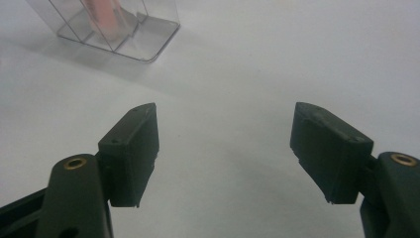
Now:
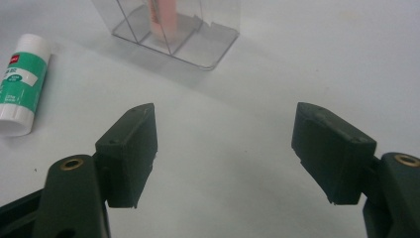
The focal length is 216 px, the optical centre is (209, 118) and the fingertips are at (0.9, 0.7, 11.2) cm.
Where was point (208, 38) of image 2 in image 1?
[148, 31]
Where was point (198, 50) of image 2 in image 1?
[135, 43]
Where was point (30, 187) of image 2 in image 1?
out of view
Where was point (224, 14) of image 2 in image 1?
[164, 8]
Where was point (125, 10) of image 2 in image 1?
[61, 10]
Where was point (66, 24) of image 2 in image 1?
[10, 28]
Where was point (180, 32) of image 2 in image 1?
[123, 29]
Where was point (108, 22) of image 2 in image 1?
[50, 23]
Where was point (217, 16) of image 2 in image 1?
[157, 10]
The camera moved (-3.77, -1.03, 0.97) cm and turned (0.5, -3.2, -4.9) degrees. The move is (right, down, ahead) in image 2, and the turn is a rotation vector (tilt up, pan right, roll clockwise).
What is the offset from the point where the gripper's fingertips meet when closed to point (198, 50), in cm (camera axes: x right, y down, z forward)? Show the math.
Match in image 1: (135, 43)
Lens distortion: small
Without the rotation = (135, 43) rotated by (-0.5, 3.2, 4.9) degrees = (155, 41)
Parallax in x = 155 - 198 = -43 px
Pixels from centre = 155 - 209 = -54 px
Depth = (focal length * move right - pixels from centre * move ahead) / parallax = (216 * (-3.77) - (-54) * 0.97) / (-43) = (-814.32 - (-52.38)) / (-43) = -761.94 / (-43) = 17.7 cm
Right of the camera = (x - centre x) * depth / focal length = (198 - 209) * 17.7 / 216 = -0.9 cm
Down from the camera = (y - centre y) * depth / focal length = (50 - 118) * 17.7 / 216 = -5.6 cm
Offset = (right, down, depth) - fingertips = (-0.9, -5.6, 17.7) - (0.9, 0.7, 11.2) = (-1.8, -6.3, 6.5) cm
Would closing now pinch that exact spot? no
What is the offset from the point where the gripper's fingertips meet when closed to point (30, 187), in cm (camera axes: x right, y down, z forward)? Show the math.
Match in image 1: out of view, so can't triangulate
Estimated depth: about 14.6 cm
Right of the camera: about -12.3 cm
Down from the camera: about 4.7 cm
Offset = (right, down, depth) - fingertips = (-12.3, 4.7, 14.6) - (0.9, 0.7, 11.2) = (-13.2, 4.0, 3.4) cm
Would closing now pinch that exact spot? no
